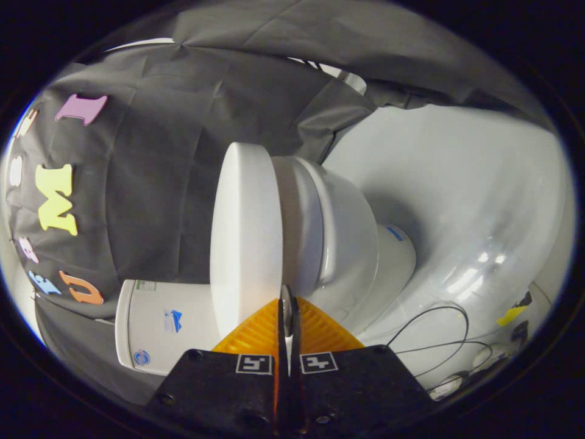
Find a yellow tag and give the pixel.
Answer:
(512, 315)

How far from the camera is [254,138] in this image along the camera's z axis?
850mm

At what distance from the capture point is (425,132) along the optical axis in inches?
15.51

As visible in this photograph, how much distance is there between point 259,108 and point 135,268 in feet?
3.842

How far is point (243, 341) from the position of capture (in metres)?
0.081

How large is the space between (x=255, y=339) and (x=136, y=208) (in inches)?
38.44

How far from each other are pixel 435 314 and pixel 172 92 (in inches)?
48.09

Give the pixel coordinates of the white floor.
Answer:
[470,183]

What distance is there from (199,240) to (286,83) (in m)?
0.991

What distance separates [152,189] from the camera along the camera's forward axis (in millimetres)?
735

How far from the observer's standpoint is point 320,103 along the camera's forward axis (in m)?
0.701

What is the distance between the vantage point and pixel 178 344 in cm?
32.3

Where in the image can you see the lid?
(245, 238)

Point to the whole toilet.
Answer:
[318,244]

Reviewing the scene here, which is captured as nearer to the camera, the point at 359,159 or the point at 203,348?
the point at 203,348

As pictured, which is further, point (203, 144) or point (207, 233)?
point (207, 233)

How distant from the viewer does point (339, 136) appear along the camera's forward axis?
2.743 feet

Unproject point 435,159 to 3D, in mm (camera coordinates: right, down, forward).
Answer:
(357, -173, 369)

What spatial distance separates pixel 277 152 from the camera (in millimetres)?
936

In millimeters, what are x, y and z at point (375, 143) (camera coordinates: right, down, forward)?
(291, -306, 598)

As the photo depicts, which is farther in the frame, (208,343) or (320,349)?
(208,343)
